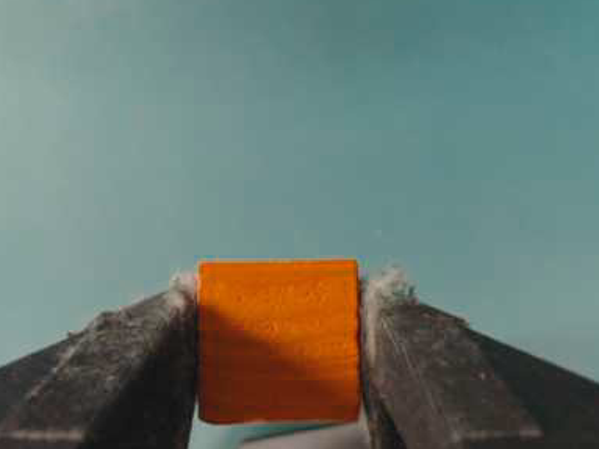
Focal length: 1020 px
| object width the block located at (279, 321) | 2 centimetres. |
